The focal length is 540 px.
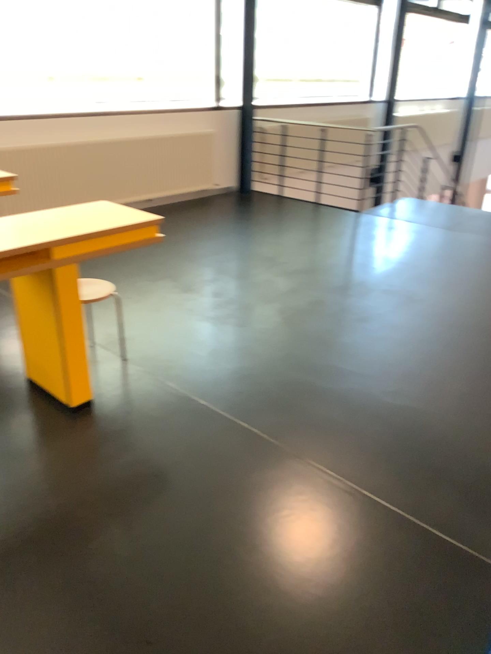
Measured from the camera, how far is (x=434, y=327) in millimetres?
3734

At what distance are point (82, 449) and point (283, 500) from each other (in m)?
0.93

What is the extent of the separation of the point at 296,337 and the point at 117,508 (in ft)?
5.80

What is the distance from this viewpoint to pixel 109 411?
271 centimetres

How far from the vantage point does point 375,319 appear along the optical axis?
151 inches

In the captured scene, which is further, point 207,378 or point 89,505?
point 207,378

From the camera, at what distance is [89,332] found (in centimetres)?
355

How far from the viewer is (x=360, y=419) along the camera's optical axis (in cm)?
271

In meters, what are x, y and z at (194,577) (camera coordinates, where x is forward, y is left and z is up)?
(1.83, 0.17, -0.87)

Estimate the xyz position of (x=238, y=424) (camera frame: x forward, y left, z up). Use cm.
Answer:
(263, 3, -51)

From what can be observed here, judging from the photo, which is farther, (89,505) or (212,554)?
(89,505)

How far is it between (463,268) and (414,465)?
297 centimetres

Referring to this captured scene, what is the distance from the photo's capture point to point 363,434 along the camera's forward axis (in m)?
2.60

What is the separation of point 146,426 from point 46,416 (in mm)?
500

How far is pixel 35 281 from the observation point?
8.37 ft

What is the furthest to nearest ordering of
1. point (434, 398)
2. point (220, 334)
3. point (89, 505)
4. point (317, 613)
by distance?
point (220, 334)
point (434, 398)
point (89, 505)
point (317, 613)

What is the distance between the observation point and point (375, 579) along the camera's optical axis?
1.84 metres

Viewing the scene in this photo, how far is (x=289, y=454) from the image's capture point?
8.00 ft

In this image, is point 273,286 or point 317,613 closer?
point 317,613

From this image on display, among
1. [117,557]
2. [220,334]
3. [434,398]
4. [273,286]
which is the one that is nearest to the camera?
[117,557]

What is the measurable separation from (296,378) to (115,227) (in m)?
1.29

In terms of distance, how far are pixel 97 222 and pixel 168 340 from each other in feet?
3.51

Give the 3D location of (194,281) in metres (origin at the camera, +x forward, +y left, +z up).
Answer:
(4.41, 0.41, 0.32)
